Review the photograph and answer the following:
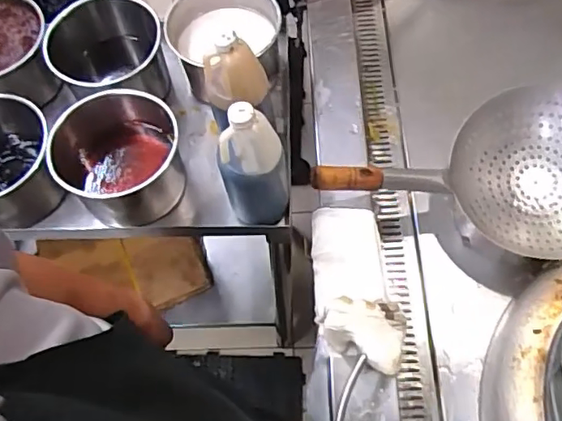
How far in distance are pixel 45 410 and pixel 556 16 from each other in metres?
1.076

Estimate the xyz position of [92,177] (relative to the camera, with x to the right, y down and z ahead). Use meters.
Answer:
(-0.268, -0.047, 0.798)

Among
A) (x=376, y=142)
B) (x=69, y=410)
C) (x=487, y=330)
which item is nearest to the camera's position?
(x=69, y=410)

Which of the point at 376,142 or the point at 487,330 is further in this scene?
the point at 376,142

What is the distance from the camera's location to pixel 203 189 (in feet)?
2.808

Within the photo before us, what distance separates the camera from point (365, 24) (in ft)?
3.343

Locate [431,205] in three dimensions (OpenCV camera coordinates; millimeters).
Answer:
(233, -8, 874)

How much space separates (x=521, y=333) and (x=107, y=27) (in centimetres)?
76.3

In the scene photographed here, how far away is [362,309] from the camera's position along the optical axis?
0.689 metres

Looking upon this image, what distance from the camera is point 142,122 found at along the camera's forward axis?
0.836 meters

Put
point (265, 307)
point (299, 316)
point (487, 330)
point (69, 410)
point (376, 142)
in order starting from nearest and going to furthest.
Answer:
1. point (69, 410)
2. point (487, 330)
3. point (376, 142)
4. point (265, 307)
5. point (299, 316)

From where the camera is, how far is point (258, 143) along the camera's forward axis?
2.146ft

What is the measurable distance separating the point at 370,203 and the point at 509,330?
25.7 cm

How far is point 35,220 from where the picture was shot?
2.653 ft

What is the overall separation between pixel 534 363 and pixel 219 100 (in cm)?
51.5

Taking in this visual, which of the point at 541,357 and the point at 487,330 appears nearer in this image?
the point at 541,357

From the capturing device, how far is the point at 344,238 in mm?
756

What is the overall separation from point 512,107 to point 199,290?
0.633 metres

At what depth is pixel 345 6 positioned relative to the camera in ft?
3.202

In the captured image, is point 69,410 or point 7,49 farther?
point 7,49

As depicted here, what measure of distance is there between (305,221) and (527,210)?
35.34 inches

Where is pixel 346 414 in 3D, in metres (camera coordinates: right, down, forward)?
(0.078, 0.243, 0.664)

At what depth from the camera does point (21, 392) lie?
9.93 inches
